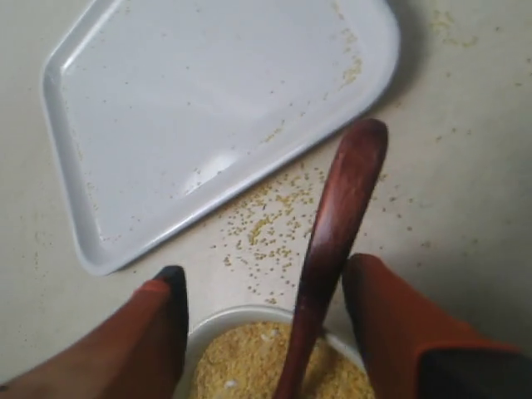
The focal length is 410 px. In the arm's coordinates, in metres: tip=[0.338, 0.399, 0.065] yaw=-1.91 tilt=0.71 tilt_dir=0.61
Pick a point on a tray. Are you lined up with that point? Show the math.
Tray: pixel (178, 101)
Spot straight below the gripper: (366, 263)
Offset right in the image ≈ -0.125 m
Offset up in the image ≈ 0.089 m
Image right, in the arm's axes = (cos(yaw), sin(yaw)) = (cos(-1.91), sin(-1.91)) = (-0.333, -0.943)
Image up, in the arm's axes = (-sin(yaw), cos(yaw)) = (0.943, -0.333)
Move = offset right · image right + offset up · image up = -0.125 · (-0.333, -0.943) + 0.089 · (0.943, -0.333) = (0.126, 0.088) m
New position = tip + move = (0.338, 0.399) + (0.126, 0.088) = (0.464, 0.487) m
Distance to move = √(0.126² + 0.088²) = 0.154 m
Lined up (within 0.02 m)? 0.154 ≥ 0.02, so no
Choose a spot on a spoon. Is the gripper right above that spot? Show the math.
Spoon: pixel (359, 158)
Spot straight below the gripper: (366, 263)
Offset right in the image ≈ 0.032 m
Offset up in the image ≈ 0.039 m
Image right, in the arm's axes = (cos(yaw), sin(yaw)) = (cos(-1.91), sin(-1.91)) = (-0.333, -0.943)
Image up, in the arm's axes = (-sin(yaw), cos(yaw)) = (0.943, -0.333)
Move = offset right · image right + offset up · image up = 0.032 · (-0.333, -0.943) + 0.039 · (0.943, -0.333) = (0.026, -0.043) m
New position = tip + move = (0.338, 0.399) + (0.026, -0.043) = (0.364, 0.356) m
Distance to move = √(0.026² + (-0.043)²) = 0.050 m
Lined up (within 0.02 m)? 0.050 ≥ 0.02, so no
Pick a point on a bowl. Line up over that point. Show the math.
Bowl: pixel (231, 317)
Spot straight below the gripper: (366, 263)
Offset right in the image ≈ -0.038 m
Offset up in the image ≈ -0.020 m
Image right, in the arm's axes = (cos(yaw), sin(yaw)) = (cos(-1.91), sin(-1.91)) = (-0.333, -0.943)
Image up, in the arm's axes = (-sin(yaw), cos(yaw)) = (0.943, -0.333)
Move = offset right · image right + offset up · image up = -0.038 · (-0.333, -0.943) + (-0.020) · (0.943, -0.333) = (-0.006, 0.042) m
New position = tip + move = (0.338, 0.399) + (-0.006, 0.042) = (0.332, 0.441) m
Distance to move = √((-0.006)² + 0.042²) = 0.042 m
Already lined up (within 0.02 m)? 0.042 ≥ 0.02, so no
